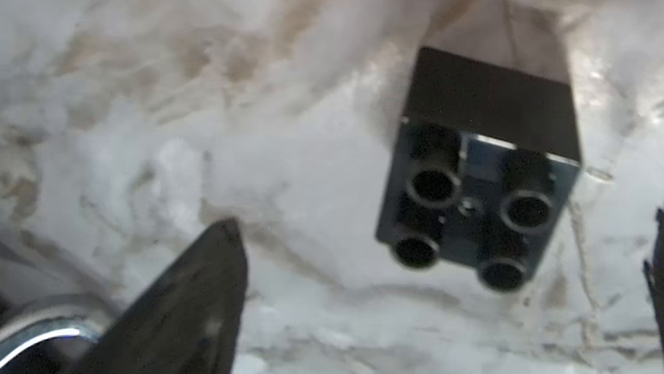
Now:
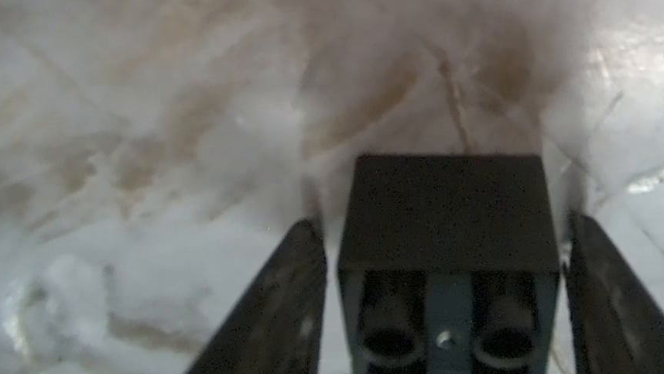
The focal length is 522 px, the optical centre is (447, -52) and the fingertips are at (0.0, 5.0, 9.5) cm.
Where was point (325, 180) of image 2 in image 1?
[394, 79]
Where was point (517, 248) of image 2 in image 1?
[546, 137]
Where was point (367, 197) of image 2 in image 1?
[425, 73]
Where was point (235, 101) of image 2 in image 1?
[329, 4]
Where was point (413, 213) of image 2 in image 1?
[462, 91]
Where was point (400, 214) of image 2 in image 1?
[451, 90]
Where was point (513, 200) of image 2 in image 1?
[548, 101]
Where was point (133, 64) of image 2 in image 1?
out of view
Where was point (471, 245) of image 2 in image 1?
[507, 124]
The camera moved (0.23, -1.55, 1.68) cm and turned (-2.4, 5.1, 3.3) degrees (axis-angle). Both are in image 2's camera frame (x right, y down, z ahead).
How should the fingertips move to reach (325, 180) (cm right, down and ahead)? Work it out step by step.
Same point in image 1: (394, 79)
Lens distortion: small
With the camera's turn undone = (394, 79) rotated by (2.4, -5.1, -3.3) degrees = (354, 62)
Disparity in y = 62 - 180 = -118 px
Pixels from centre = 62 - (-52) = 114 px
Depth = (focal length * move down - pixels from centre * move ahead) / disparity = (522 * (-1.55) - 114 * 1.68) / (-118) = (-809.1 - 191.52) / (-118) = -1000.62 / (-118) = 8.5 cm
Right of the camera ≈ -2.0 cm
Down from the camera ≈ 3.5 cm
Offset = (right, down, depth) - fingertips = (-2.0, 3.5, 8.5) - (0.0, 5.0, 9.5) = (-2.0, -1.5, -1.0) cm
If I closed now, would that point be between the fingertips? no
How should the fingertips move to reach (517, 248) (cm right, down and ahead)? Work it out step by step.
Same point in image 1: (546, 137)
Lens distortion: small
With the camera's turn undone = (546, 137) rotated by (2.4, -5.1, -3.3) degrees = (507, 106)
Disparity in y = 106 - 248 = -142 px
Pixels from centre = 106 - (-52) = 158 px
Depth = (focal length * move down - pixels from centre * move ahead) / disparity = (522 * (-1.55) - 158 * 1.68) / (-142) = (-809.1 - 265.44) / (-142) = -1074.54 / (-142) = 7.6 cm
Right of the camera ≈ 1.0 cm
Down from the camera ≈ 4.0 cm
Offset = (right, down, depth) - fingertips = (1.0, 4.0, 7.6) - (0.0, 5.0, 9.5) = (1.0, -1.0, -1.9) cm
If I closed now, would that point be between the fingertips? maybe
